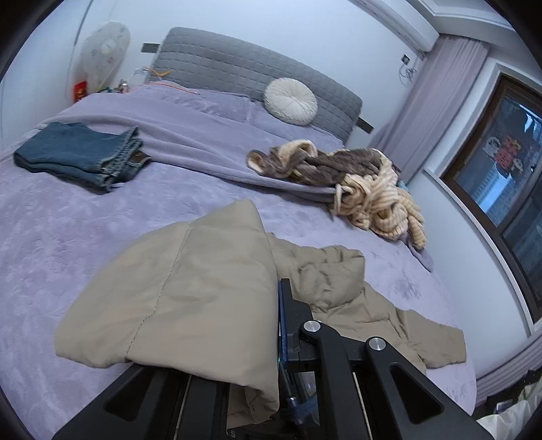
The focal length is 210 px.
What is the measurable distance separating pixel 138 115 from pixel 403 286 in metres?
1.055

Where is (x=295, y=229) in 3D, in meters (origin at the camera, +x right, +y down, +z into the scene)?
(0.056, -0.003, 0.506)

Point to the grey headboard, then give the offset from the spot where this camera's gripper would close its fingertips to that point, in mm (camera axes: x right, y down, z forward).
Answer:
(236, 64), offset (-239, -1161, 943)

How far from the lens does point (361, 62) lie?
1.208m

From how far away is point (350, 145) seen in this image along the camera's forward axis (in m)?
1.728

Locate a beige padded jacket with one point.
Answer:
(203, 288)

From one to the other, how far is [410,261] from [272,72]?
55.68 inches

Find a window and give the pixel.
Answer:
(501,152)

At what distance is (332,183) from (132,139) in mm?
567

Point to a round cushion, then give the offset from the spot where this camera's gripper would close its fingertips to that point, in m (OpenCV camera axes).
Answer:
[290,101], offset (0.112, -0.846, 0.992)

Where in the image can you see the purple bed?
[84, 237]

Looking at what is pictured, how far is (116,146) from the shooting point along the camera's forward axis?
0.361 metres

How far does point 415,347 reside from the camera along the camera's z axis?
0.326 m

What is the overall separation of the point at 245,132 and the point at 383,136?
160.0 centimetres

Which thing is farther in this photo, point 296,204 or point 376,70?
point 376,70

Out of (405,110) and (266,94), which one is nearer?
(266,94)

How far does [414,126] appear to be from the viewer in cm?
129.3

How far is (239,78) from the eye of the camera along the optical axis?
113.1cm

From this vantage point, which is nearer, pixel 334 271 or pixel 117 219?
pixel 117 219

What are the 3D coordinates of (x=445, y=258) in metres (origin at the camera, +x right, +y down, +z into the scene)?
(1.161, 0.184, 1.038)

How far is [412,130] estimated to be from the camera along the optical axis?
132.3 cm

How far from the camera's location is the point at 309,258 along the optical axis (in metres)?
0.382
